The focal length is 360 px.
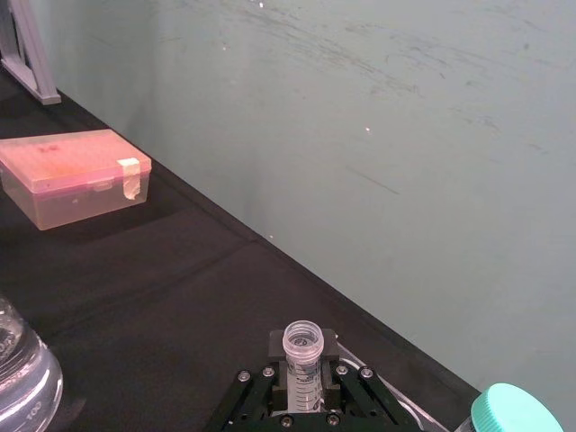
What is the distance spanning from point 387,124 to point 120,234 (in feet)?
1.592

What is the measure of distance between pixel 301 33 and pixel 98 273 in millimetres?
578

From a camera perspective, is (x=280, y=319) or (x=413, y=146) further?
(x=413, y=146)

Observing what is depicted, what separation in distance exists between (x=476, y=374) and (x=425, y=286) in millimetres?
205

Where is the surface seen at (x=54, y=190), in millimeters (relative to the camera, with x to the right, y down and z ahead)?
(-207, -23, 313)

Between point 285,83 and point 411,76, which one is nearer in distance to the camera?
point 411,76

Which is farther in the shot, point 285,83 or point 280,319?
point 285,83

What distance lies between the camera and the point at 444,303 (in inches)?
26.95

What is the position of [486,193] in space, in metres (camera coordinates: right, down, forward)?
(0.326, -0.037, 0.575)

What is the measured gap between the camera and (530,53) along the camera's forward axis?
484mm

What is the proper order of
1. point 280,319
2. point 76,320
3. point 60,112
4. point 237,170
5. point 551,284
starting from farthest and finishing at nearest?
point 237,170 → point 551,284 → point 60,112 → point 280,319 → point 76,320

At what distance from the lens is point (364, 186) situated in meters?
0.701

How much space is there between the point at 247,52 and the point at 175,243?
550 mm

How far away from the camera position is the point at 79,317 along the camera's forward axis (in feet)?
0.880

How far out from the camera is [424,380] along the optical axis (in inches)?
12.53

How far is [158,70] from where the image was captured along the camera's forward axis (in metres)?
0.935

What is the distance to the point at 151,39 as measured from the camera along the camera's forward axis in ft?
2.989

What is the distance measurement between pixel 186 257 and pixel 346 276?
51.7 centimetres

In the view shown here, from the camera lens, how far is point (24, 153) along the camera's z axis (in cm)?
32.6

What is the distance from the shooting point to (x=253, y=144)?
32.64 inches

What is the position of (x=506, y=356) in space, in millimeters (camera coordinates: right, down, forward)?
(405, 259, 647)

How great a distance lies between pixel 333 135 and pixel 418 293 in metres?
0.361

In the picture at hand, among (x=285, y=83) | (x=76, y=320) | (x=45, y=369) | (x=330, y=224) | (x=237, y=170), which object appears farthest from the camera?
(x=237, y=170)
